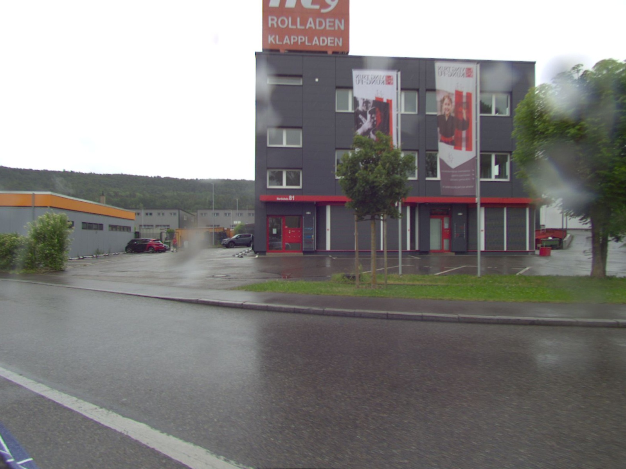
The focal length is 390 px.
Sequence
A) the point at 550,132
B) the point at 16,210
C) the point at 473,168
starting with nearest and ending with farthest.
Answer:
1. the point at 550,132
2. the point at 473,168
3. the point at 16,210

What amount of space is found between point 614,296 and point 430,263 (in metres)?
11.5

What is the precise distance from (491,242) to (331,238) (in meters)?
10.1

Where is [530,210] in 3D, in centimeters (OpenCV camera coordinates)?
(1356, -143, 2476)

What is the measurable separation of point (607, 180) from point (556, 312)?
5.36m

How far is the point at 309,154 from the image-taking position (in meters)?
24.0

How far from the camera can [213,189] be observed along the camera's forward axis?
50.7 meters

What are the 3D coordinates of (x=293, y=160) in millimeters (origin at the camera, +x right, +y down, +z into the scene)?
(-1198, -4382, 23870)

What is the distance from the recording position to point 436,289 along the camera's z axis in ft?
33.1

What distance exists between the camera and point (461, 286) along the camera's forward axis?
1060 cm

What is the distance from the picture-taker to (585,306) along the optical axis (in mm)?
7405

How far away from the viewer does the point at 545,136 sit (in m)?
11.8

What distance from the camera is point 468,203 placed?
941 inches

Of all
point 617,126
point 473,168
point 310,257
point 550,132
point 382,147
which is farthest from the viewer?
point 310,257

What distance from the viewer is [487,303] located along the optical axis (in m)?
7.70

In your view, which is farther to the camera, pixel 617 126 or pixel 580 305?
pixel 617 126

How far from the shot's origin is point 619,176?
9922mm

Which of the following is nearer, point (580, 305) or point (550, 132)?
point (580, 305)

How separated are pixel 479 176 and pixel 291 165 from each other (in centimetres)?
1356

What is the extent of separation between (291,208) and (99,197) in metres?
24.0

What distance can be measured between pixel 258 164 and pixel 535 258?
17.0m

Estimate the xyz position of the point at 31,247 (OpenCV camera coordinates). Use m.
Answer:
(-12.14, 0.53, 16.49)

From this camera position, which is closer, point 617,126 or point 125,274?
point 617,126
